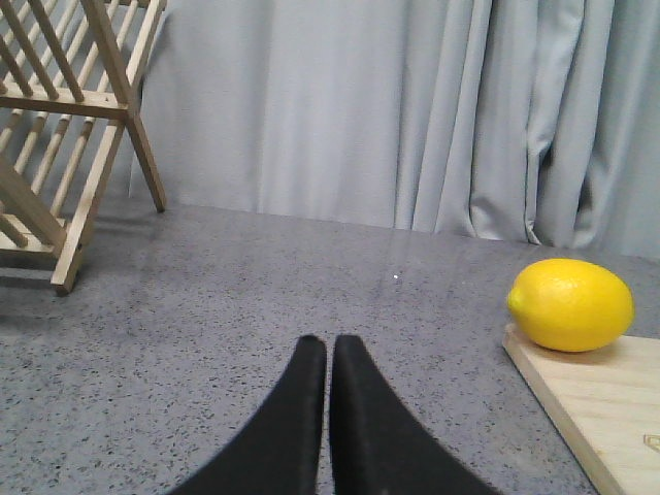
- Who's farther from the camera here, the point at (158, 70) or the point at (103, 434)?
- The point at (158, 70).
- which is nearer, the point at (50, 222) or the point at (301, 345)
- The point at (301, 345).
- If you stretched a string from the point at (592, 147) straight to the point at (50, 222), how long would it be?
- Around 65.0 centimeters.
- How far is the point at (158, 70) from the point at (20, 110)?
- Around 19.8 centimeters.
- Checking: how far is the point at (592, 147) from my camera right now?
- Around 69.2 centimeters.
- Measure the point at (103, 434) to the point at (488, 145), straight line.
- Around 58.6 centimeters.
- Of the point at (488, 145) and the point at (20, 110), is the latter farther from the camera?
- No.
